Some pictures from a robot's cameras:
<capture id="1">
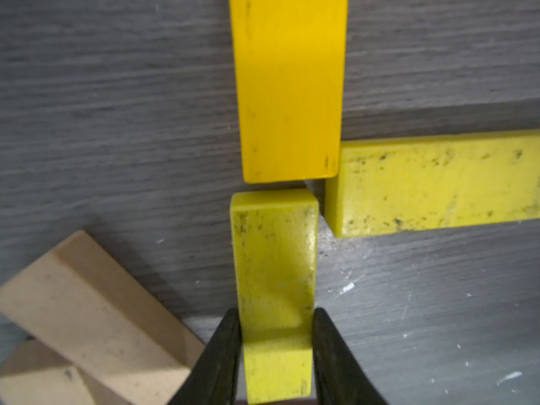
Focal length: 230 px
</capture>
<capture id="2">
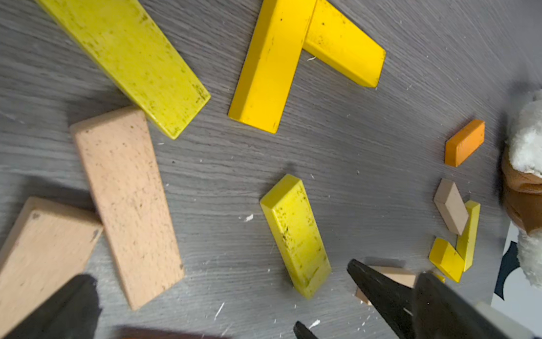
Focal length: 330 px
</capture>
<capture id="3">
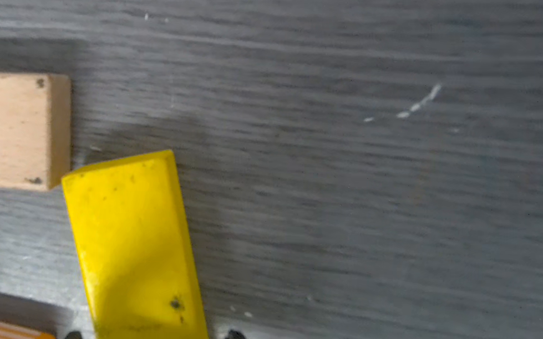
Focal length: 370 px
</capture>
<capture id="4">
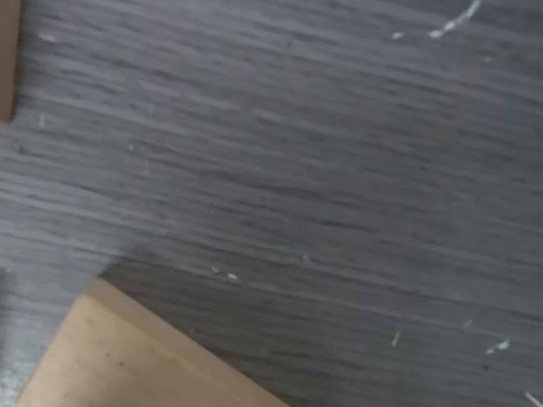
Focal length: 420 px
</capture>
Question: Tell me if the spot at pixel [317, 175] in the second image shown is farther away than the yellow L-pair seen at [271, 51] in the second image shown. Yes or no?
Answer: Yes

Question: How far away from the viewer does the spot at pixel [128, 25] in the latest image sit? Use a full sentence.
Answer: The range from the camera to the spot at pixel [128, 25] in the latest image is 3.6 inches.

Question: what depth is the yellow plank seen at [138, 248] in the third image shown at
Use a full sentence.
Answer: Seen from the camera, the yellow plank seen at [138, 248] in the third image shown lies at a depth of 3.6 inches.

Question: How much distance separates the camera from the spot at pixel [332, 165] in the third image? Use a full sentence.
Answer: The camera is separated from the spot at pixel [332, 165] in the third image by 4.3 inches.

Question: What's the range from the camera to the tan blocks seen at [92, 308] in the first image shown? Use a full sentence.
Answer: From where the picture was taken, the tan blocks seen at [92, 308] in the first image shown is about 3.0 inches away.

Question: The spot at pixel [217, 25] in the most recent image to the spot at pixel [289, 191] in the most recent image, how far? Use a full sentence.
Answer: A straight line from the spot at pixel [217, 25] in the most recent image to the spot at pixel [289, 191] in the most recent image would be 1.5 inches long.

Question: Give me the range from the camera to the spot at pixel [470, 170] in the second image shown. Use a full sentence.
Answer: The distance between the camera and the spot at pixel [470, 170] in the second image shown comes out to 19.7 inches.

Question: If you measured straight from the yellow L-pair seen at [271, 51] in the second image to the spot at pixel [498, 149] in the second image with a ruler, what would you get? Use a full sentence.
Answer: The Euclidean distance from the yellow L-pair seen at [271, 51] in the second image to the spot at pixel [498, 149] in the second image measures 21.4 inches.

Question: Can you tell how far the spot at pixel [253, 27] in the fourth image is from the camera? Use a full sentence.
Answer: The distance from the camera to the spot at pixel [253, 27] in the fourth image is 3.7 inches.

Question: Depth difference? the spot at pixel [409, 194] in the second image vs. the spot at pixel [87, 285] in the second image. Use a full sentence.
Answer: The spot at pixel [409, 194] in the second image is farther from the camera than the spot at pixel [87, 285] in the second image by 11.1 inches.

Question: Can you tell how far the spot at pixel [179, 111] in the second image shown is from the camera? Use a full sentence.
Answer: The spot at pixel [179, 111] in the second image shown has a depth from the camera of 6.0 inches.

